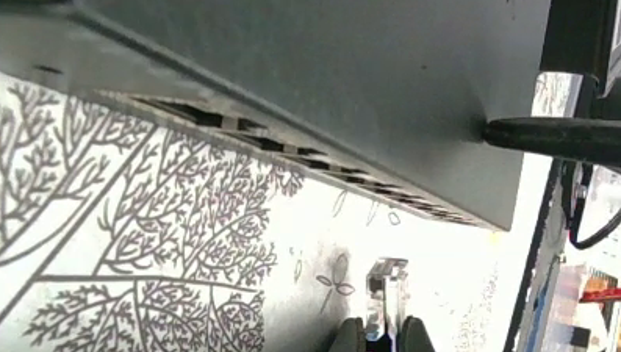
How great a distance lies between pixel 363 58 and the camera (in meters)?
0.077

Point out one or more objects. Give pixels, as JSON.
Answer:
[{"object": "black cable plug", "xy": [388, 283]}]

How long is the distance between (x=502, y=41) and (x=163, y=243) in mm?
85

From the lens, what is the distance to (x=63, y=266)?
7.5 cm

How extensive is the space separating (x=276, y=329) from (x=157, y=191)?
0.043 meters

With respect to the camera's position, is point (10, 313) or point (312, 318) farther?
point (312, 318)

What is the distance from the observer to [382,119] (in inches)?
3.32

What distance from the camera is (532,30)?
165 millimetres

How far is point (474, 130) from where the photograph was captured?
0.417 feet

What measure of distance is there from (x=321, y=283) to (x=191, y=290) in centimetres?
4.4

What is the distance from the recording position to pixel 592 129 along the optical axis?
0.121 m

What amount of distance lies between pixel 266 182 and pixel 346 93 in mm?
40

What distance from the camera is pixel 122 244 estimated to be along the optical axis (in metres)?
0.083

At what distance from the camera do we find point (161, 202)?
8.8 centimetres

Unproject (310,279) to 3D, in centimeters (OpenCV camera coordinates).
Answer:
(0.0, 2.0, 13.0)

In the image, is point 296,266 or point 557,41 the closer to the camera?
point 296,266

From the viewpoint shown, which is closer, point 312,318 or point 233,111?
point 233,111

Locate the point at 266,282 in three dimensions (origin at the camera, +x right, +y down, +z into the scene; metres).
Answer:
(-0.007, 0.018, 0.115)
